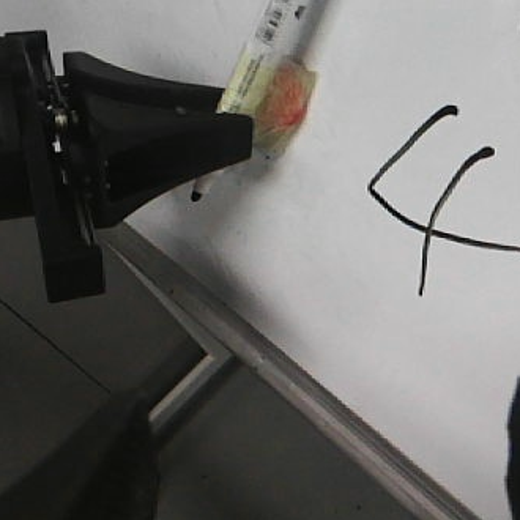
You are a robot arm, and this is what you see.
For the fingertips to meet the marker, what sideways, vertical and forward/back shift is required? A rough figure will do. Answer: left by 2 cm, up by 4 cm and forward by 22 cm
